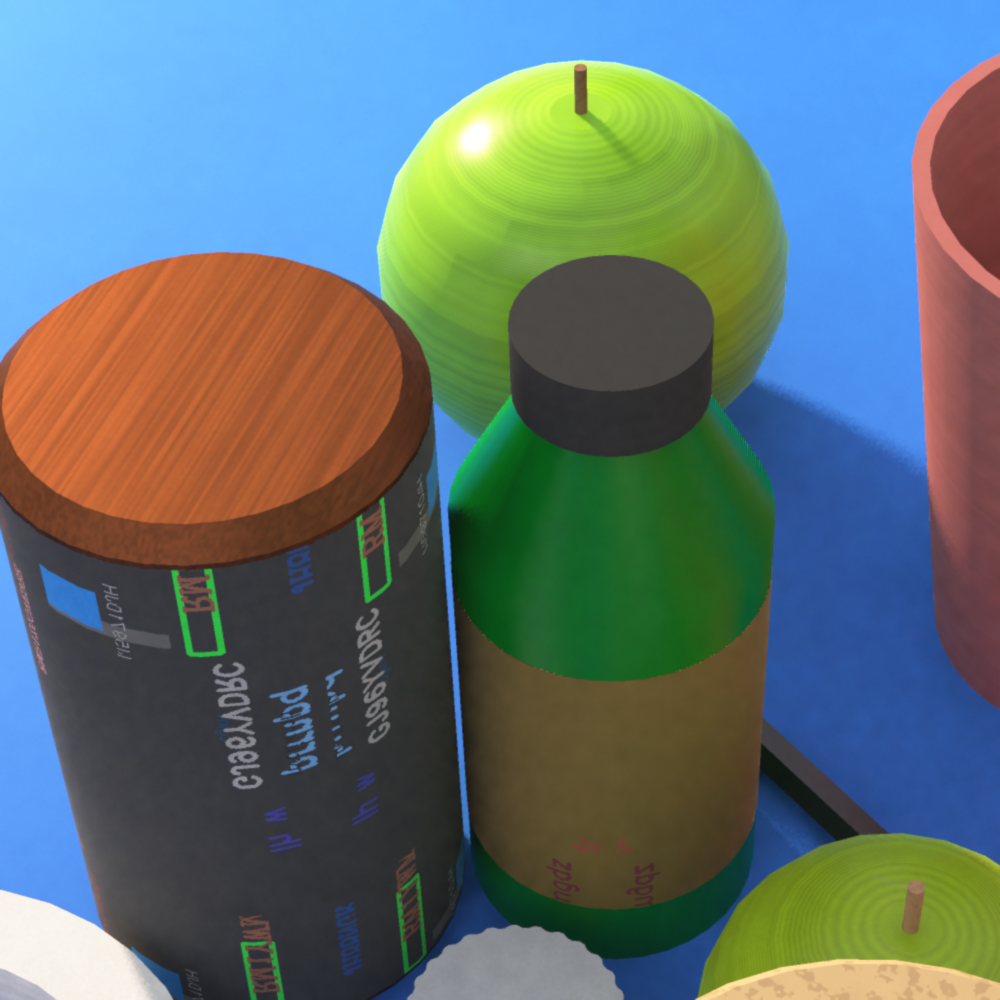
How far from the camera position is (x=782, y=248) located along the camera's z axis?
49.2 centimetres

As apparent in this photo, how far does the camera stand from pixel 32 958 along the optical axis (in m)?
0.408

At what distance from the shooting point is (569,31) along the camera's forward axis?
0.629m

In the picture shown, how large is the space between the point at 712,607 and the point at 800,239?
211 mm

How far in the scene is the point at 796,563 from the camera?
497 mm

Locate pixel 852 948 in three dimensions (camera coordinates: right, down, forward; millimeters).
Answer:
(52, 66, 366)

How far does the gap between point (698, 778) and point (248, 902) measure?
7.5 cm

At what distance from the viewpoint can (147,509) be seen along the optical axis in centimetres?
34.2

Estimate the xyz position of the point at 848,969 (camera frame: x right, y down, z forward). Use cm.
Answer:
(4.3, 5.8, 30.9)

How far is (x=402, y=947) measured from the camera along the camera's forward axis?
421 millimetres

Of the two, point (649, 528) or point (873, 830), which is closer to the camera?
point (649, 528)

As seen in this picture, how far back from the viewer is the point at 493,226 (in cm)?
46.9

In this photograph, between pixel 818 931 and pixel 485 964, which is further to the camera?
pixel 485 964

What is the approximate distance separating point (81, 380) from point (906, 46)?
320mm

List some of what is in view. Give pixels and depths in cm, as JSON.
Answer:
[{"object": "bottle", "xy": [612, 617], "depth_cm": 37.1}]

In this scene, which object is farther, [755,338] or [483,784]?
[755,338]

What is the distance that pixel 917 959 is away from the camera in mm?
363

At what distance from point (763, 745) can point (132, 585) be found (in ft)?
0.502
